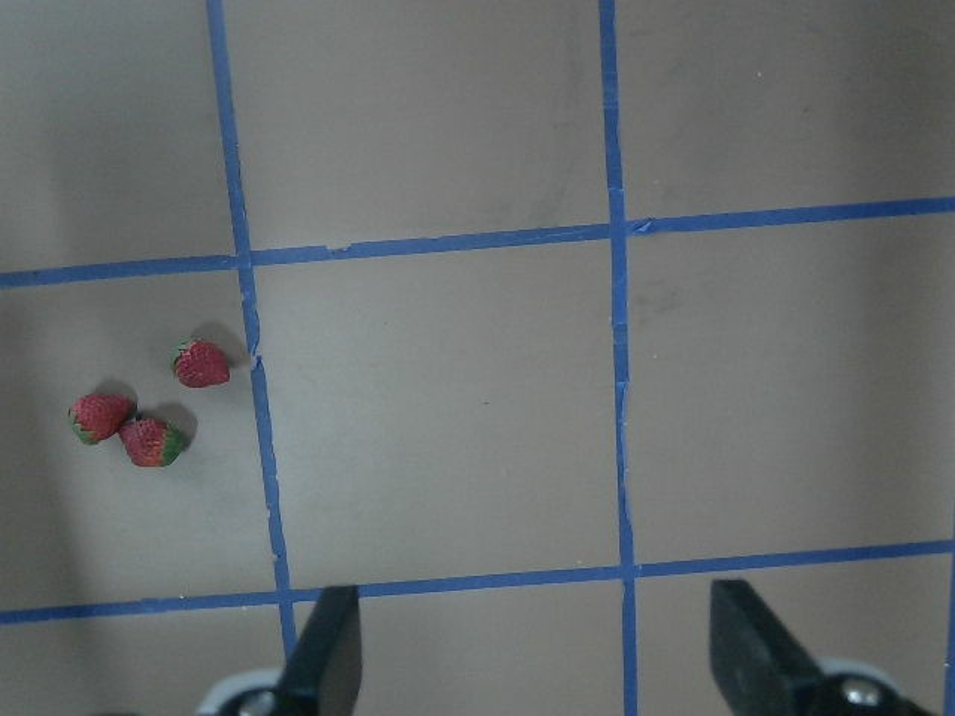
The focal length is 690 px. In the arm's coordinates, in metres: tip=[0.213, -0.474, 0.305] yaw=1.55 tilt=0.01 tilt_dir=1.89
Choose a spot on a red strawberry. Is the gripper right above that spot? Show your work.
Red strawberry: pixel (97, 416)
Spot straight below the gripper: (496, 399)
Gap right in the image ≈ -0.254 m
Gap up in the image ≈ -0.001 m
Image right, in the arm's axes = (cos(yaw), sin(yaw)) = (cos(1.55), sin(1.55)) = (0.021, 1.000)
Image up, in the arm's axes = (-sin(yaw), cos(yaw)) = (-1.000, 0.021)
Move = gap right × image right + gap up × image up = -0.254 × (0.021, 1.000) + (-0.001) × (-1.000, 0.021) = (-0.004, -0.254) m
Target = tip + move = (0.213, -0.474) + (-0.004, -0.254) = (0.209, -0.728) m
Distance to move = √((-0.004)² + (-0.254)²) = 0.254 m
Lined up (within 0.02 m)? 0.254 ≥ 0.02, so no
